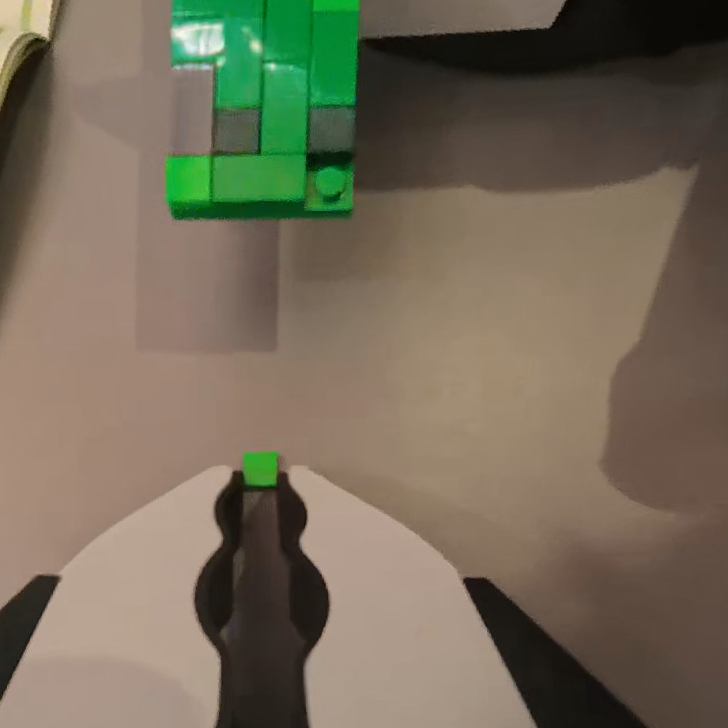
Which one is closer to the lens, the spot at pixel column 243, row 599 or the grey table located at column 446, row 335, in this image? spot at pixel column 243, row 599
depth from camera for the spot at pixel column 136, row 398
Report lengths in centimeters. 14.5
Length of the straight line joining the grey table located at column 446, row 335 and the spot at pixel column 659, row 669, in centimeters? 8.9
